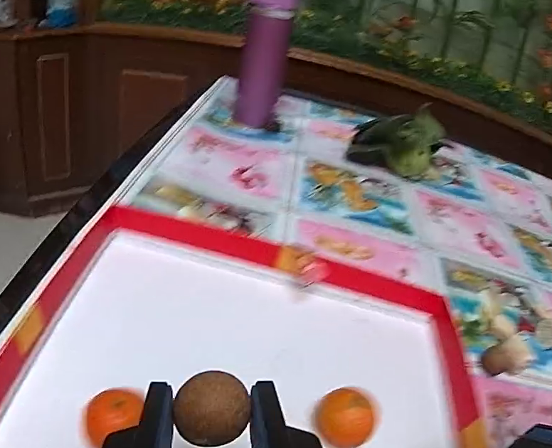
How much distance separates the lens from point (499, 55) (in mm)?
1364

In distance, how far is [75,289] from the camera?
0.249 meters

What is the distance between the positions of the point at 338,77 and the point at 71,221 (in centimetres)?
118.2

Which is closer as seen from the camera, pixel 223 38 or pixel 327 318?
pixel 327 318

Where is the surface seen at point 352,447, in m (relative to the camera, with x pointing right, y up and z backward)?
(0.043, -0.112, -0.202)

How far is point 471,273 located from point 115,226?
13.20 inches

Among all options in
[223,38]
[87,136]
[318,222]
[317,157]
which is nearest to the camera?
[318,222]

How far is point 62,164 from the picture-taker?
149.0cm

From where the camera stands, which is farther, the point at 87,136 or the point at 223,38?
the point at 87,136

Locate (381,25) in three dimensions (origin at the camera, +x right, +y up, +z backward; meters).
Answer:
(0.371, 0.672, -1.342)

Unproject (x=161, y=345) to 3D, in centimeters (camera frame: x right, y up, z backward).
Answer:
(-6.5, -6.9, -23.7)

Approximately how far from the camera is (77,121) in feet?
4.720

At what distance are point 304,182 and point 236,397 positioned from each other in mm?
386

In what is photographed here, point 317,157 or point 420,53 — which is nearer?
point 317,157

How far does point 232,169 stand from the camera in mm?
472

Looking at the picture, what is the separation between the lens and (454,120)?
4.567 ft

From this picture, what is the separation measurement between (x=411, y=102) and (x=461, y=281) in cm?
111.6

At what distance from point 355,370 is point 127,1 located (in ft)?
4.743

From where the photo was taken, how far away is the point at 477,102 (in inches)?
55.03

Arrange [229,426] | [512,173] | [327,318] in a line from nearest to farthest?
[229,426] → [327,318] → [512,173]

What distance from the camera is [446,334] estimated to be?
29.5 centimetres

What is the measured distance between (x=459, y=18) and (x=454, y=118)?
14.37 inches

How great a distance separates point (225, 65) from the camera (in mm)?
1338
